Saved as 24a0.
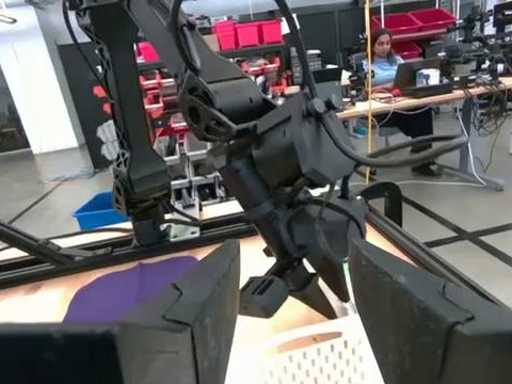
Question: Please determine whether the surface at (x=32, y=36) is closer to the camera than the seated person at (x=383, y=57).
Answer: no

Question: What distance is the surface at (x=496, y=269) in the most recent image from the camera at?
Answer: around 1666 mm

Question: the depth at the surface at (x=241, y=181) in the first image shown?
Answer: around 319 mm

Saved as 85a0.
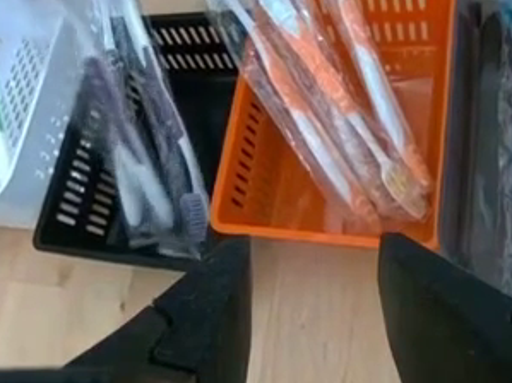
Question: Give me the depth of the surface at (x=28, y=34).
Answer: around 445 mm

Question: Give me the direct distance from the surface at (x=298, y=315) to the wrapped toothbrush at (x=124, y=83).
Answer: around 170 mm

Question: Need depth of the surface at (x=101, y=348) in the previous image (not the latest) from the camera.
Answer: around 35 mm

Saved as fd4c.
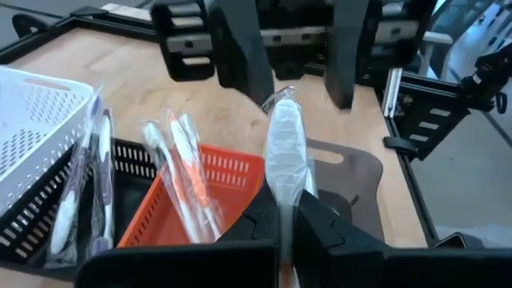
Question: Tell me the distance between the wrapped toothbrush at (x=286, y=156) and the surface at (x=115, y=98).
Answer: around 443 mm

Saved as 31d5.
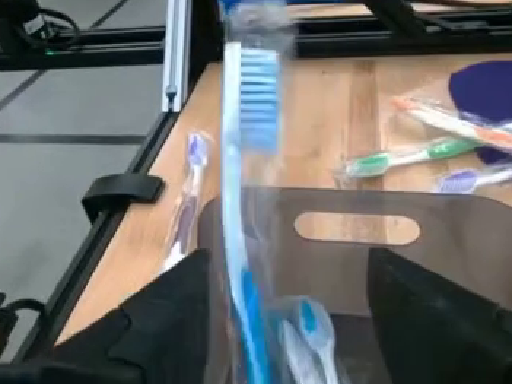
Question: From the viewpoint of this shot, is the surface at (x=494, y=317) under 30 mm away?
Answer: no

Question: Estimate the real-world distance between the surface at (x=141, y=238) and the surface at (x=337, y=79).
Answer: around 262 mm

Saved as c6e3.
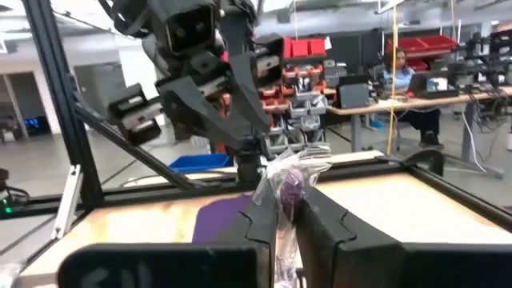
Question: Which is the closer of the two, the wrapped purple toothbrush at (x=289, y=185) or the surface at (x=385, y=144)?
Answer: the wrapped purple toothbrush at (x=289, y=185)

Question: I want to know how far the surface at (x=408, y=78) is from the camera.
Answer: around 2716 mm

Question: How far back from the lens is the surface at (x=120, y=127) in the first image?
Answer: around 496 mm

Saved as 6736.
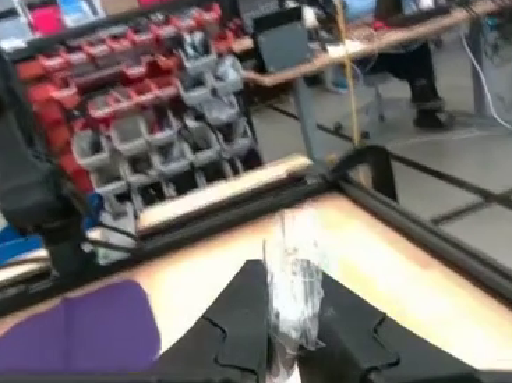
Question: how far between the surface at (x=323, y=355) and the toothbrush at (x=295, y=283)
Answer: around 18 mm

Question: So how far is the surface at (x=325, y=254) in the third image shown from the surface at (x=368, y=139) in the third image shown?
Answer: around 451 mm

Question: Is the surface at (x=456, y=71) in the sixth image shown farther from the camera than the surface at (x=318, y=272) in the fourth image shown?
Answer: yes

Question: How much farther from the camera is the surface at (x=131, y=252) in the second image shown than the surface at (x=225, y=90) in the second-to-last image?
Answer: 67 mm

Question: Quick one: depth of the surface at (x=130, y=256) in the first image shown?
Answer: around 569 mm

